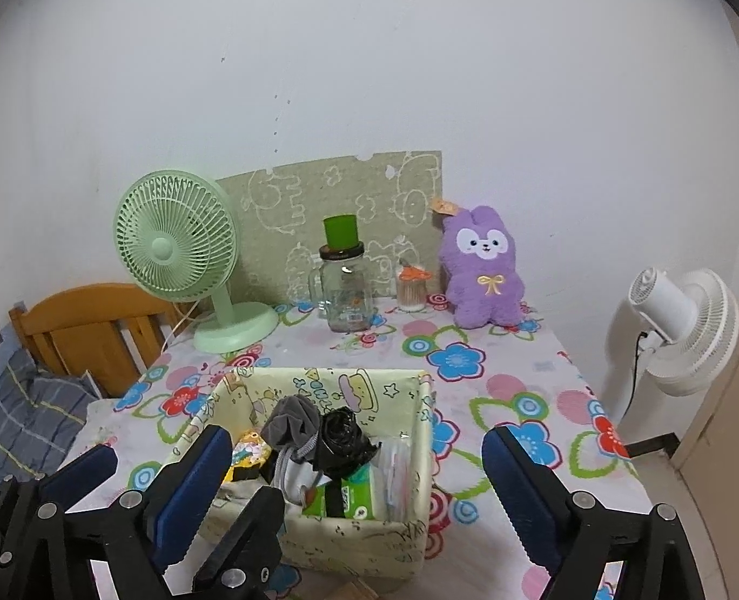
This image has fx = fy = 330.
Say whether pixel (x=465, y=517) sits closer to the lens than pixel (x=240, y=402) does. Answer in JSON.
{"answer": true}

Tell me: pixel (x=632, y=405) or pixel (x=320, y=195), which is nearer the camera? Answer in JSON.
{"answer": "pixel (x=320, y=195)"}

What is the true 3D distance from pixel (x=465, y=517) to pixel (x=118, y=333), in cm? Answer in JSON.
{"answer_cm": 94.2}

Depth-wise, how much farther is pixel (x=275, y=297) than pixel (x=525, y=142), in cm? Answer in JSON.
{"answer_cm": 15.9}

depth from camera for pixel (x=118, y=333)
I need it in cm. Answer in JSON.
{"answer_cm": 73.7}

Compute the norm of the vector from pixel (x=320, y=195) to pixel (x=240, y=402). I need it in cm. Answer in JSON.
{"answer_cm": 42.6}

